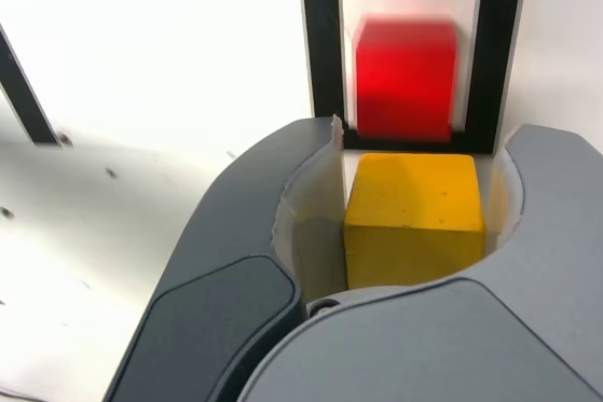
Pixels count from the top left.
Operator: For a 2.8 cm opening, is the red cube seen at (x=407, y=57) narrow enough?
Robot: No.
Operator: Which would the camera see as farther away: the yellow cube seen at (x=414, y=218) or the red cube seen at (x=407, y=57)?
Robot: The red cube.
